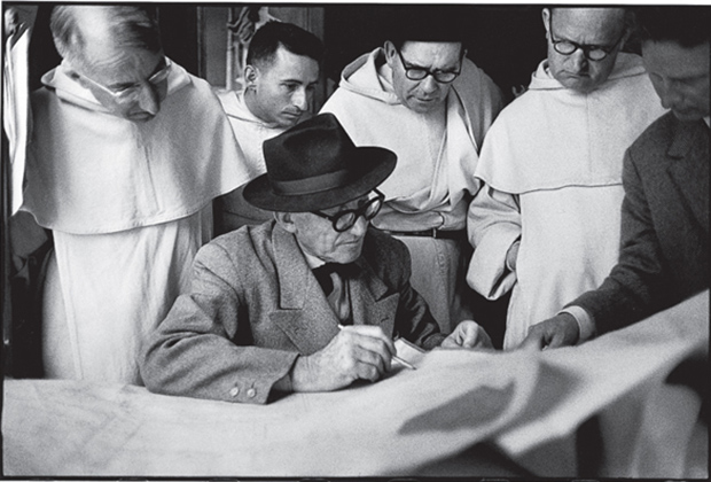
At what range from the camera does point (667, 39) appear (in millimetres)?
2420

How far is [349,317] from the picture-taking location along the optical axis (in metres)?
2.40

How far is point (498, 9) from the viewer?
7.95 feet

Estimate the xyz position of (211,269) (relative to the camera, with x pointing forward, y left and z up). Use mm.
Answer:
(2363, 370, -72)

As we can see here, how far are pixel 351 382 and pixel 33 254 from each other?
0.91 meters

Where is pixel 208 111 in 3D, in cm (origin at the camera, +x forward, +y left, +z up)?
(245, 39, 34)

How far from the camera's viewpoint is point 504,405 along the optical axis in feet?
7.63

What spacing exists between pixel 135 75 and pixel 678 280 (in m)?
1.53

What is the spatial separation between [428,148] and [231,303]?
0.66m

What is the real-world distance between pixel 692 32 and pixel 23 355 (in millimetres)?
1957

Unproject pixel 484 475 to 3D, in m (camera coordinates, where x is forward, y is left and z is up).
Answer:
(2.35, -0.33, -0.60)

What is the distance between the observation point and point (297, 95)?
241 cm

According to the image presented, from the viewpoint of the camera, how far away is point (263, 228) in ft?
7.82

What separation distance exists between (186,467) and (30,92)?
3.48 feet

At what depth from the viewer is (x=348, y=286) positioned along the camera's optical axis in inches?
94.3

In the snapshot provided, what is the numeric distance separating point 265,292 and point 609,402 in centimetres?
91

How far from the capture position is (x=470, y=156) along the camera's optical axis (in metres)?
2.47

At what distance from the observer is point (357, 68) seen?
8.02 feet
